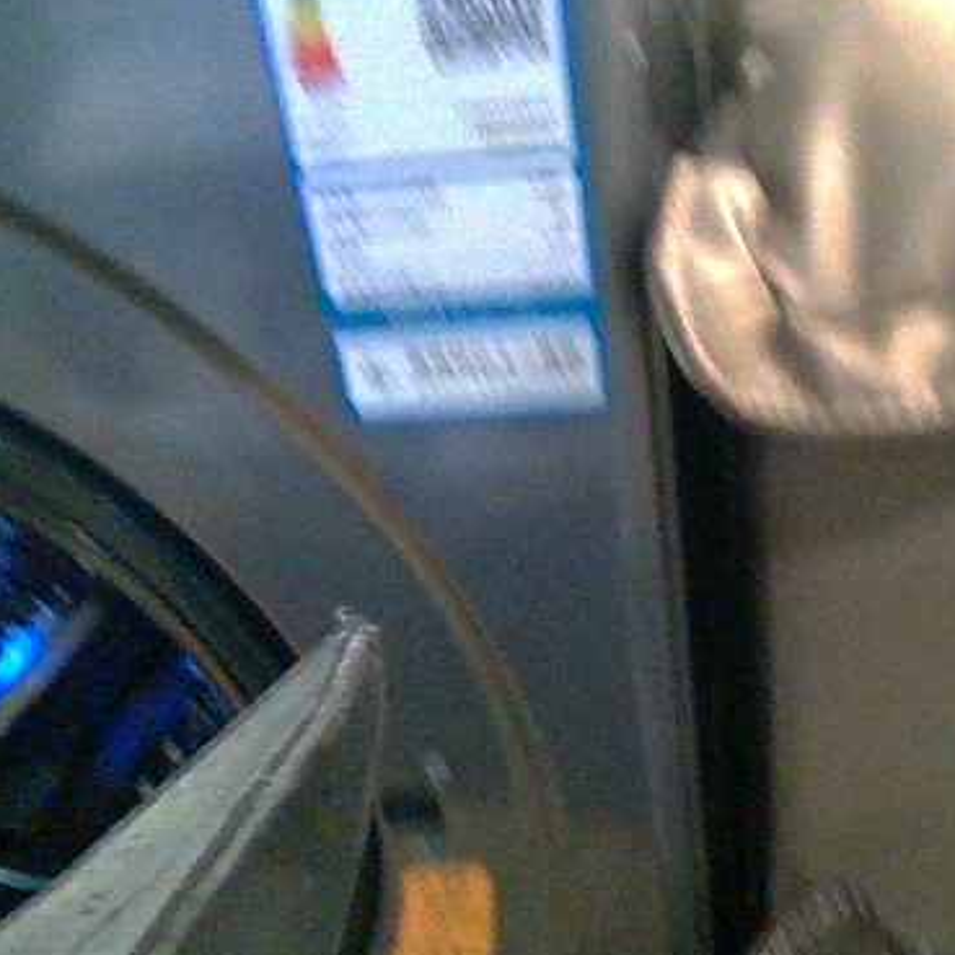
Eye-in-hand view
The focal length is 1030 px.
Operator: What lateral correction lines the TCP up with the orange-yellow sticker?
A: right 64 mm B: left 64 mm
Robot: B
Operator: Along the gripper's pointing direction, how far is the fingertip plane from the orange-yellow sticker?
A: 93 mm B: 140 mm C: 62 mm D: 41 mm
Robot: B
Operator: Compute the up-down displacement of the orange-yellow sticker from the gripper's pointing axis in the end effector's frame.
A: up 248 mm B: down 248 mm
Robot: B
